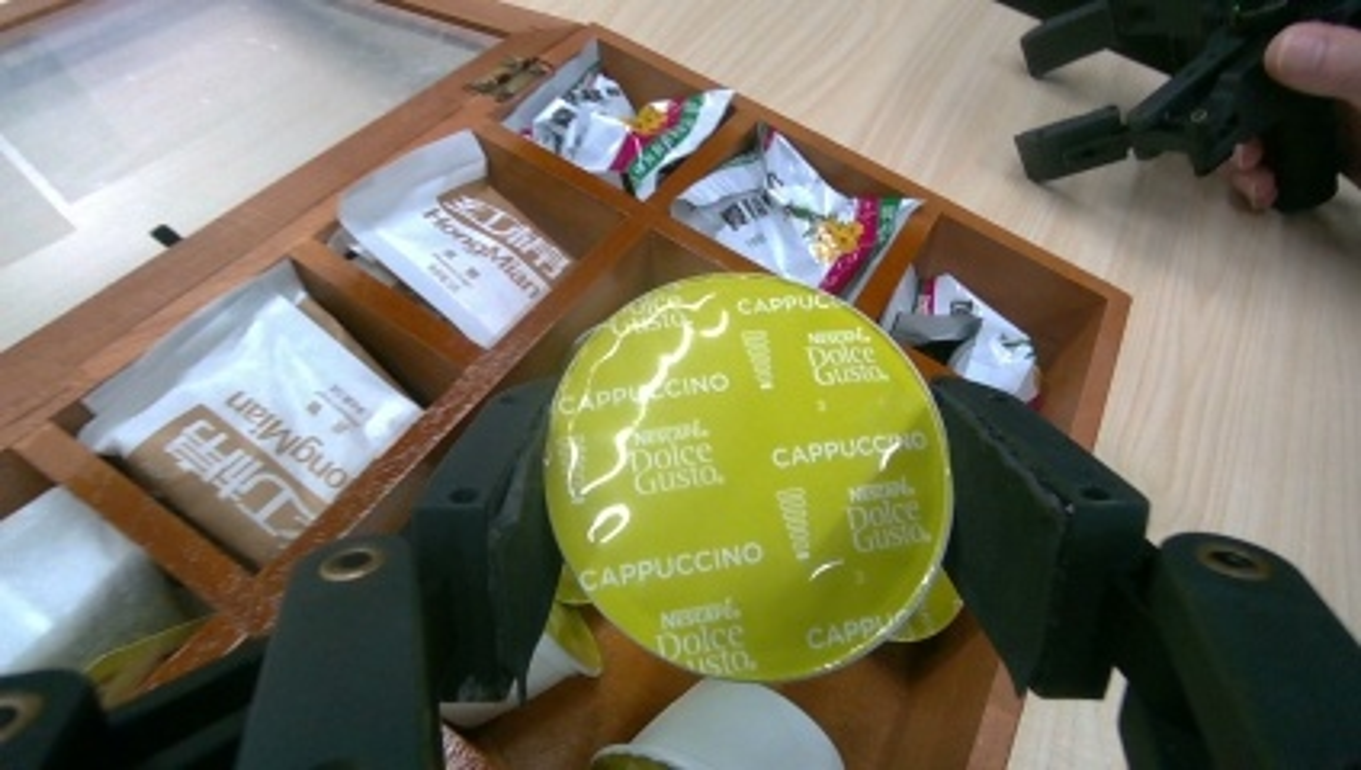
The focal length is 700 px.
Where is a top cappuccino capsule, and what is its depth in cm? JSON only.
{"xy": [749, 457], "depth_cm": 8.5}
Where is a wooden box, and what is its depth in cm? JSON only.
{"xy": [919, 710], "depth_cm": 16.1}
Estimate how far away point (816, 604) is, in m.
0.08
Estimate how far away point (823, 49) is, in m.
0.35
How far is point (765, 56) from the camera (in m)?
0.34
